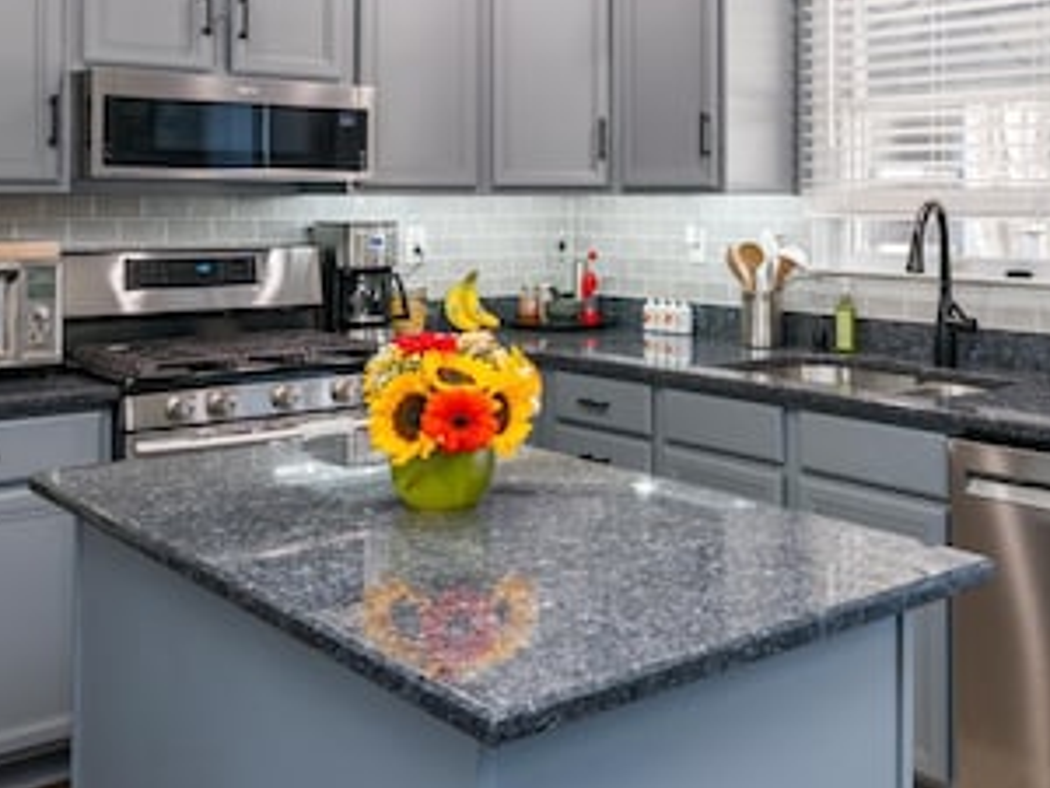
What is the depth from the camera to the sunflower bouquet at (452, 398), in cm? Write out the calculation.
Opposite edges: (363, 398), (542, 398)
Real size parallel to the image plane: about 24.9 cm
Size in pixels = 542 - 363 = 179 px
Focal length: about 1310 px
Depth = focal length * real size / size in pixels = 1310 * 24.9 / 179 = 182.2 cm
